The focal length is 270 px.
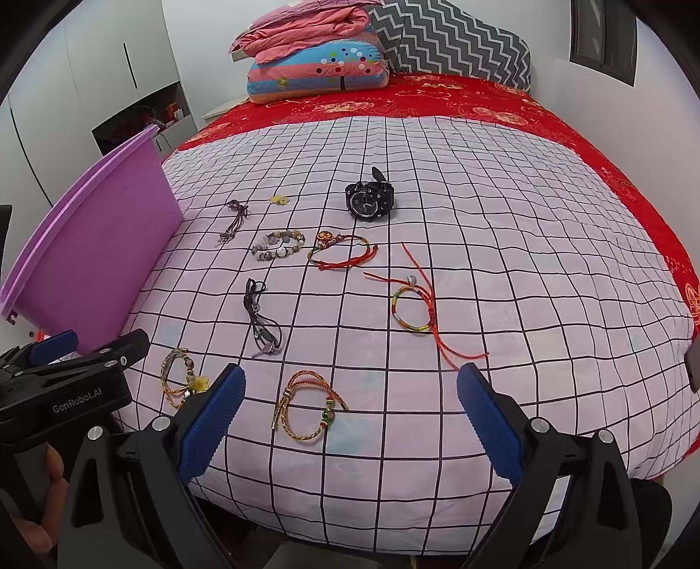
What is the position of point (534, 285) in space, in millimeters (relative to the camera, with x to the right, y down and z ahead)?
(212, -15, 260)

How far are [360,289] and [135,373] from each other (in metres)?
0.296

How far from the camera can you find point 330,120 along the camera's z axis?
26.23 inches

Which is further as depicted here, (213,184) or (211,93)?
(211,93)

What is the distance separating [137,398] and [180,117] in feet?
8.441

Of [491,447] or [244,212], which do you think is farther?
[244,212]

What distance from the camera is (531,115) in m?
0.749

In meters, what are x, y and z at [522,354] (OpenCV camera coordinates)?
(0.163, 0.054, 0.216)

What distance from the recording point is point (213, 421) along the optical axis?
0.256ft

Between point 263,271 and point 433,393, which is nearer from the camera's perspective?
point 433,393

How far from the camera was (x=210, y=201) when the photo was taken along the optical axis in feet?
1.413

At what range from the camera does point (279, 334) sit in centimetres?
24.7

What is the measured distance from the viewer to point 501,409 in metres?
0.075

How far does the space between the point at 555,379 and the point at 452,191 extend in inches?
12.13

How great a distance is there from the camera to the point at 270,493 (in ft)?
0.604

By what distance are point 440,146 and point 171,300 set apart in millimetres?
577

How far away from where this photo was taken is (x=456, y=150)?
1.578 feet

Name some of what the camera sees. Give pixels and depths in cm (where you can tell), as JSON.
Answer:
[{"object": "gold braided bracelet", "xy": [306, 409]}, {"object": "red cover", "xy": [460, 105], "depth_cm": 75.9}]
